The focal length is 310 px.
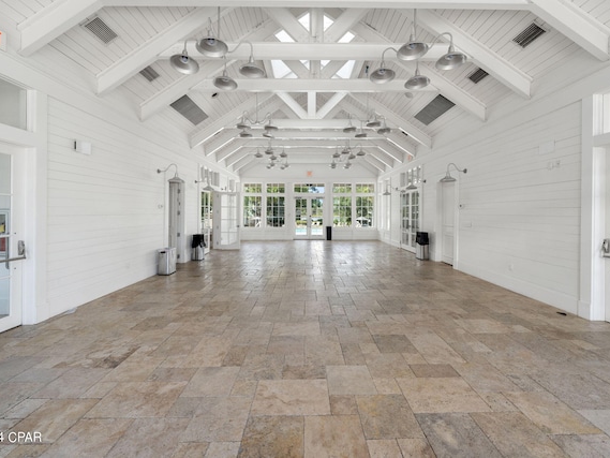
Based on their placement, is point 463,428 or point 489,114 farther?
point 489,114

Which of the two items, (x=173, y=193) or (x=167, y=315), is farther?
(x=173, y=193)

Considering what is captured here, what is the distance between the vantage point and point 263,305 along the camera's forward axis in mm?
4404

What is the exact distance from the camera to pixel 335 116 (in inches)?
423

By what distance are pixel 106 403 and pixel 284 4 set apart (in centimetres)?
426

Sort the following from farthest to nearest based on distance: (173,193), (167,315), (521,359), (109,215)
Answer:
1. (173,193)
2. (109,215)
3. (167,315)
4. (521,359)

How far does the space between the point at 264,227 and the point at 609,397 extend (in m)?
13.8

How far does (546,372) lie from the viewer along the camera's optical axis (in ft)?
8.09

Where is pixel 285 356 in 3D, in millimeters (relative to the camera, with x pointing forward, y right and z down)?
(2767, -169, 1127)

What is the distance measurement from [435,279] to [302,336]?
12.7 ft

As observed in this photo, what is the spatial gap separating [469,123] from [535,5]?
319 cm

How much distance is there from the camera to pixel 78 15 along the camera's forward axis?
11.3ft

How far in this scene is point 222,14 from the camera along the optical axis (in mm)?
4845

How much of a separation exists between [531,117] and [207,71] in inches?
218

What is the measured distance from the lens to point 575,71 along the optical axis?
3940mm

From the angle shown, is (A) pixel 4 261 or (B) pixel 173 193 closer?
(A) pixel 4 261

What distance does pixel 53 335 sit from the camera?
3.31m

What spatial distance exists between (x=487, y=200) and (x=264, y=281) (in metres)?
4.53

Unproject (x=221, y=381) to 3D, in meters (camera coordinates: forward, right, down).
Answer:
(2.35, -0.63, 1.14)

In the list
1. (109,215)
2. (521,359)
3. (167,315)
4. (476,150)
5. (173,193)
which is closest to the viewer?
(521,359)

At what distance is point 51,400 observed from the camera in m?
2.11

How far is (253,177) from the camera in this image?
49.2 ft

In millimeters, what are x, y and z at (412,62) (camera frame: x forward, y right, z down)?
(5648, 1941, -3002)
